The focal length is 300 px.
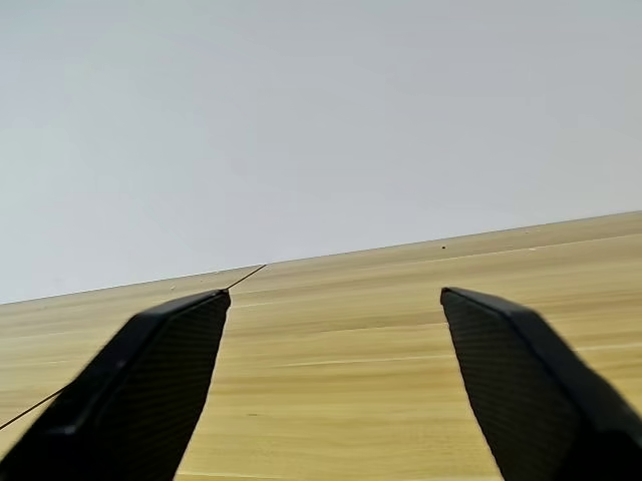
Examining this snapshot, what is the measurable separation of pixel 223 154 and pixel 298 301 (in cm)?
31.9

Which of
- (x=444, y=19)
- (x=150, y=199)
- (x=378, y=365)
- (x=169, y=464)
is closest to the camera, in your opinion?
(x=169, y=464)

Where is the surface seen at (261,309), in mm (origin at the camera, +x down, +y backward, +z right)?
(72, -441, -93)

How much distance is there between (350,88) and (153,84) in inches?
13.84

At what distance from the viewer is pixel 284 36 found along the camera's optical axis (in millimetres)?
489

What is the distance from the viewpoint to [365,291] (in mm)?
429

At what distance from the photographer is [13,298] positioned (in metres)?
0.745

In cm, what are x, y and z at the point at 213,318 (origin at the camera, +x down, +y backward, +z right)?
(1.7, -8.8, -3.3)

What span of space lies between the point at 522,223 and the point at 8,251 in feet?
3.593

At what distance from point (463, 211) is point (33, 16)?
2.861ft

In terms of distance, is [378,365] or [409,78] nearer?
[378,365]

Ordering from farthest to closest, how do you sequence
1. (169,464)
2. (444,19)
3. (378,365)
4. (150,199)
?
(150,199), (444,19), (378,365), (169,464)

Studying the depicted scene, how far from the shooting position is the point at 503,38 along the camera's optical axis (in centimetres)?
44.5

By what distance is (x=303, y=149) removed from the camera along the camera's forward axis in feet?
1.770

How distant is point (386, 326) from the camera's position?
0.325 m

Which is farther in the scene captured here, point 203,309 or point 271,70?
point 271,70

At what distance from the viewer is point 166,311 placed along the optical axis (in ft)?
0.224

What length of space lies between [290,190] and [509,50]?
401 mm

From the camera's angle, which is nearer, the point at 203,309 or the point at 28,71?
the point at 203,309

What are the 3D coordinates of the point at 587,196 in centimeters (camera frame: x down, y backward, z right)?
(-10.3, -49.2, 42.5)

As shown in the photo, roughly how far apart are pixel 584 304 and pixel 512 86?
35.4cm

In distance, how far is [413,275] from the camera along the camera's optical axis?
454mm

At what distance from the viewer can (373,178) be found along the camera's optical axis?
1.763ft
